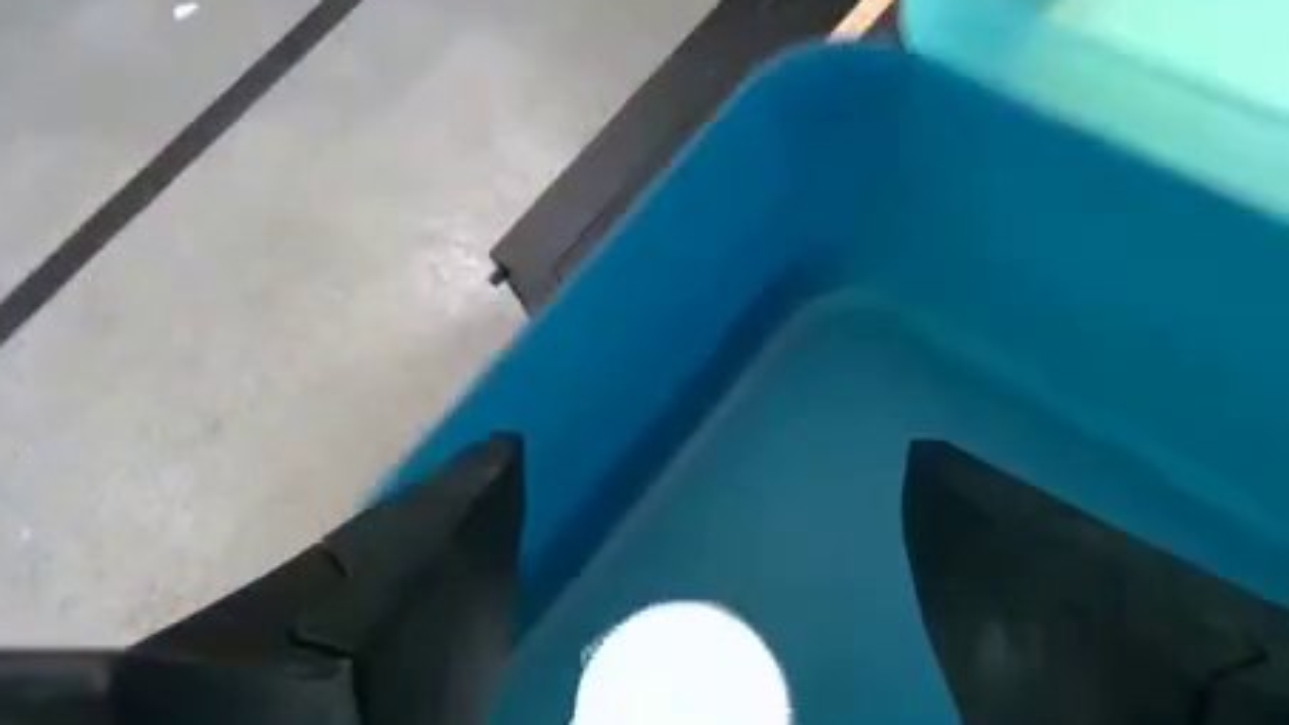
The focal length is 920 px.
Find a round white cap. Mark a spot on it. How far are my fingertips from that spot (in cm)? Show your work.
Where the fingertips would meet: at (720, 486), depth ~ 11.0 cm
Round white cap: at (684, 712), depth ~ 10.9 cm
Ahead = object depth - fingertip depth = 10.9 - 11.0 = -0.1 cm
Right of the fingertips ~ -0.4 cm
Down from the fingertips ~ 2.7 cm
Distance = sqrt(ahead**2 + right**2 + down**2) = sqrt((-0.1)**2 + (-0.4)**2 + 2.7**2) = 2.7 cm
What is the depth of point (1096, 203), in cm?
14.4
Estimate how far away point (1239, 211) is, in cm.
12.8
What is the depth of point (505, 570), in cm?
9.6
